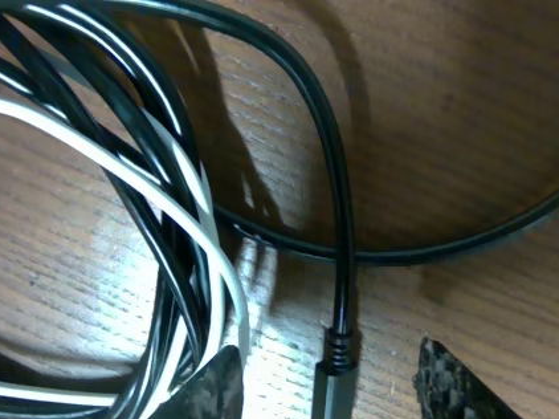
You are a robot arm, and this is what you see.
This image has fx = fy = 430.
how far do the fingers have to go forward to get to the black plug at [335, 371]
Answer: 1.2 cm
